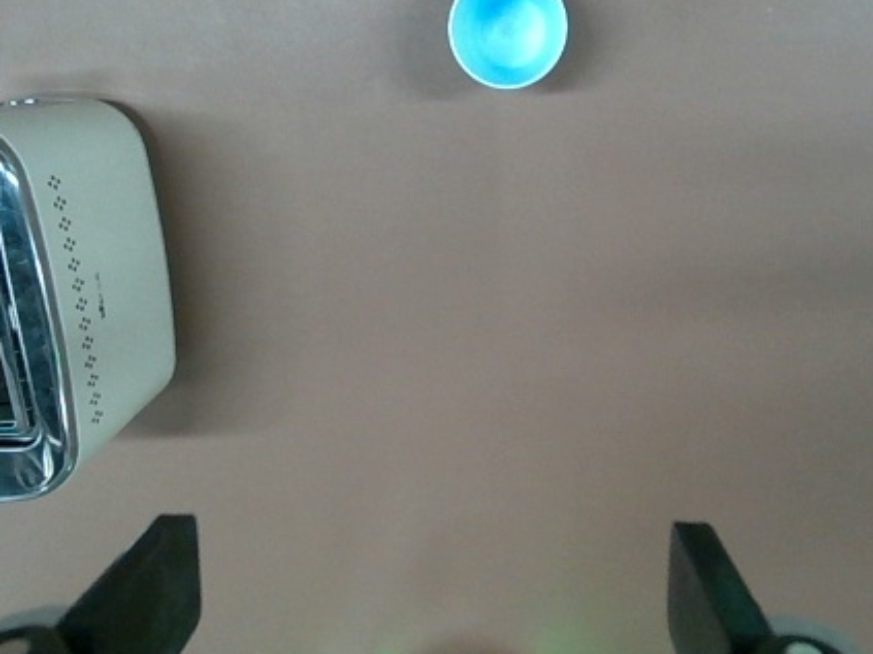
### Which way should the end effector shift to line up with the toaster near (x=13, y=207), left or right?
Left.

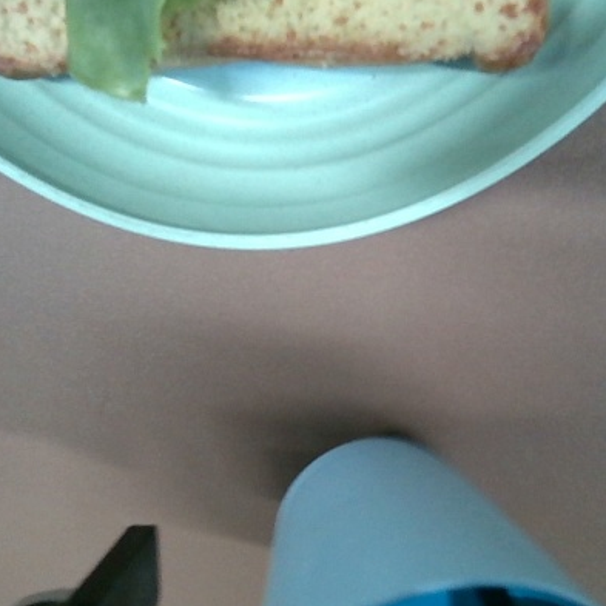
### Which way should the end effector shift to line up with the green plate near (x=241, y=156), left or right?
Left.

